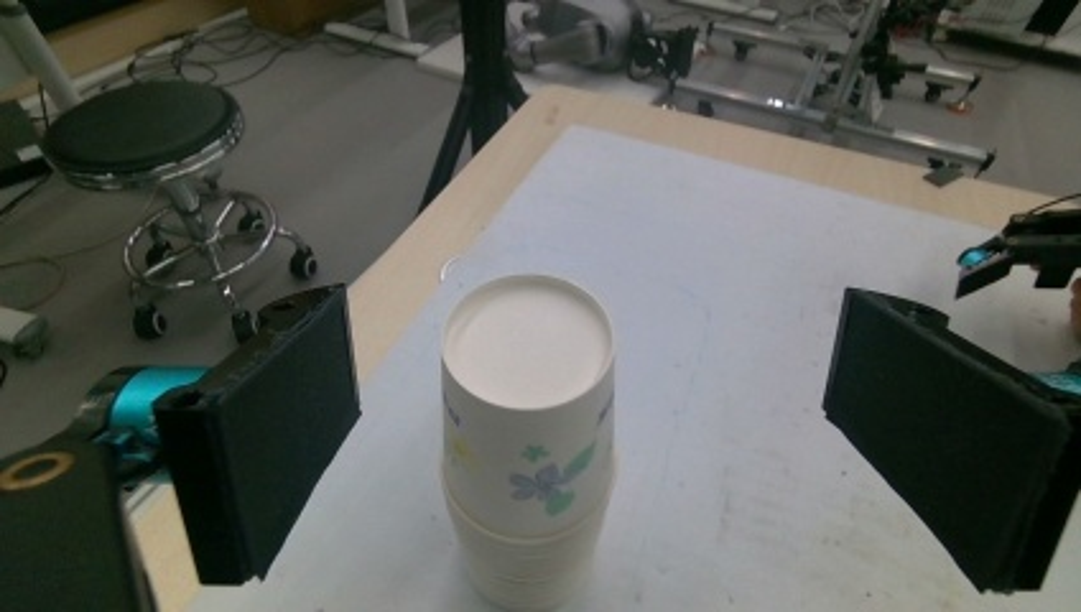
Question: In the real world, how wide is the paper cup near 526,332? I need it in centimeters.
Answer: 5.3 cm

Question: What's the end-to-end length of the paper cup near 526,332? I need it in centimeters.
Answer: 9.4 cm

